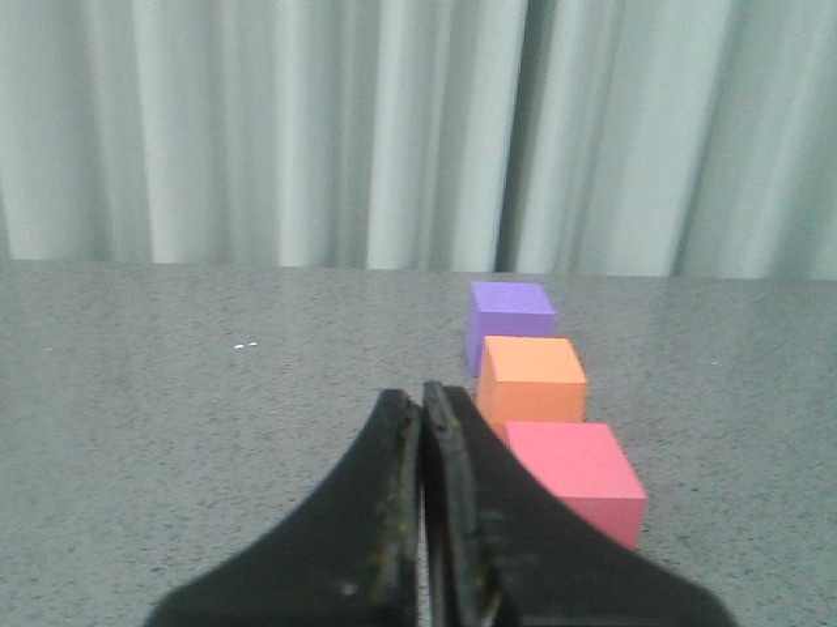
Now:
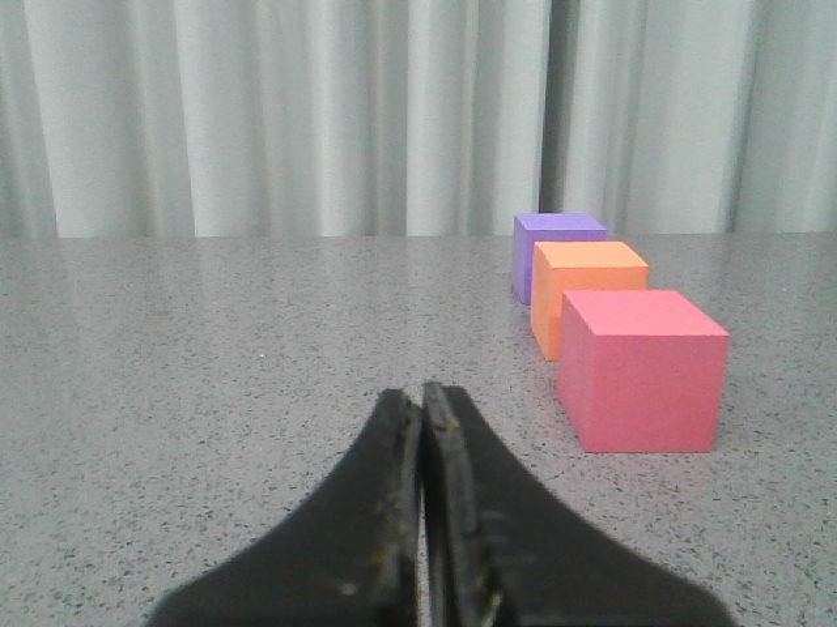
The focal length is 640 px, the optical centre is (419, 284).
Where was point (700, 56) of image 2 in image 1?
[661, 108]
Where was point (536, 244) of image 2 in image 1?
[486, 338]
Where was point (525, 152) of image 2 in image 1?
[486, 191]
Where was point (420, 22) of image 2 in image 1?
[388, 61]
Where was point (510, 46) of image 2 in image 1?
[477, 88]
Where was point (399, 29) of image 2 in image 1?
[367, 63]
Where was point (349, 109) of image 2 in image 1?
[313, 141]
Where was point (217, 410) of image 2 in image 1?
[173, 523]
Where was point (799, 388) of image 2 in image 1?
[712, 502]
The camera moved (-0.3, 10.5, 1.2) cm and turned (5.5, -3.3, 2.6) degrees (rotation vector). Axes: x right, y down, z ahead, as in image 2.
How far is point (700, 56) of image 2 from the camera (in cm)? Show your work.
Same point in image 1: (661, 108)
Lens distortion: small
Without the rotation = (661, 108) rotated by (-5.5, 3.3, -2.6) degrees = (691, 158)
Disparity in y = 158 − 56 = 102 px
Pixels from centre = 158 − 284 = -126 px
Depth = (focal length × move down − pixels from centre × move ahead) ÷ disparity = (640 × 10.5 − (-126) × 1.2) ÷ 102 = (6720 − (-151.2)) ÷ 102 = 6871.2 ÷ 102 = 67.4 cm
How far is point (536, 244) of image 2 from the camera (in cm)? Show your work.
Same point in image 1: (486, 338)
Lens distortion: small
Without the rotation = (486, 338) rotated by (-5.5, 3.3, -2.6) degrees = (528, 397)
Disparity in y = 397 − 244 = 153 px
Pixels from centre = 397 − 284 = 113 px
Depth = (focal length × move down − pixels from centre × move ahead) ÷ disparity = (640 × 10.5 − 113 × 1.2) ÷ 153 = (6720 − 135.6) ÷ 153 = 6584.4 ÷ 153 = 43.0 cm
